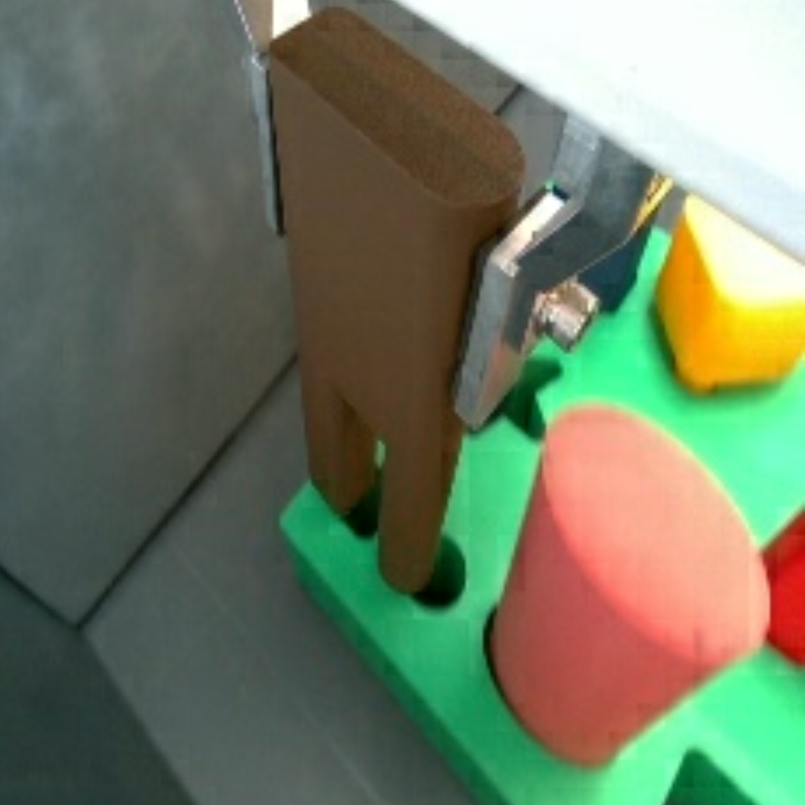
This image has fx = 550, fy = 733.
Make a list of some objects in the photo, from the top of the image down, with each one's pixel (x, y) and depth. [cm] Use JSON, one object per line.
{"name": "dark blue block", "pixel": [610, 278], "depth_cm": 26.3}
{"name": "yellow block", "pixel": [729, 302], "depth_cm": 21.3}
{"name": "red block", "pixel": [785, 561], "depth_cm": 18.2}
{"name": "pink cylinder", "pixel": [635, 579], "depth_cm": 11.7}

